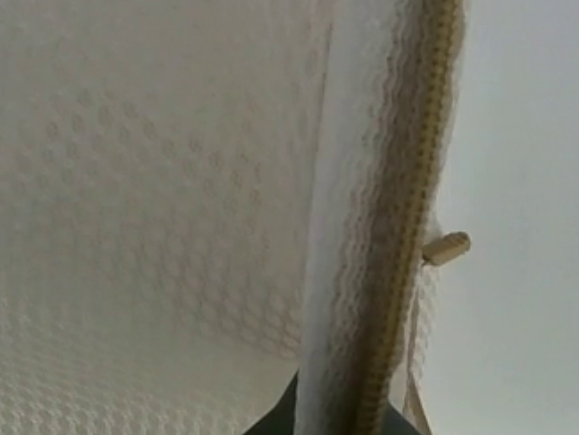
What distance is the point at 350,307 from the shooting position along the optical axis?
7.6cm

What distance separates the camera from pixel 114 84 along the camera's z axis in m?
0.182

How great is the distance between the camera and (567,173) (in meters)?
0.282

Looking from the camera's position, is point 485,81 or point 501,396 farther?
point 501,396

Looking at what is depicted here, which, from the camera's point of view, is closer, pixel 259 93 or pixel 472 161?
pixel 259 93

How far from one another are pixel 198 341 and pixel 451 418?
0.436ft

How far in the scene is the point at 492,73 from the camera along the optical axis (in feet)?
0.839

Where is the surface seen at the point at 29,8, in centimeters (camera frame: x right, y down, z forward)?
(-6.3, -5.0, 17.8)

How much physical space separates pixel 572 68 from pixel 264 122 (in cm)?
15.4

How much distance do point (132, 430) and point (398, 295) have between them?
5.23 inches

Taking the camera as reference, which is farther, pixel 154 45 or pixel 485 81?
pixel 485 81

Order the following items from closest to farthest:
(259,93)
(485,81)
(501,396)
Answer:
(259,93) < (485,81) < (501,396)

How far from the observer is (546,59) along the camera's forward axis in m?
0.266

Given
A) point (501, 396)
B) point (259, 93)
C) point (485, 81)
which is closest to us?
point (259, 93)

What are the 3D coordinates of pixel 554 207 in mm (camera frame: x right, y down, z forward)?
(109, -4, 282)

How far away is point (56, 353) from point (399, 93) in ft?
0.462

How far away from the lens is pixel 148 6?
18.4 centimetres

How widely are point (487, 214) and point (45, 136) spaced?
16.2cm

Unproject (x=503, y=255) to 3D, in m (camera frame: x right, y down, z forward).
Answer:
(0.085, 0.015, 0.273)

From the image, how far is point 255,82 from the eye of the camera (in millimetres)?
182

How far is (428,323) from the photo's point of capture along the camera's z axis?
25.8 cm

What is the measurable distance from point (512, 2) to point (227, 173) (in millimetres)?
137

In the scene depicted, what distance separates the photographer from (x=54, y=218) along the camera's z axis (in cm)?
18.2
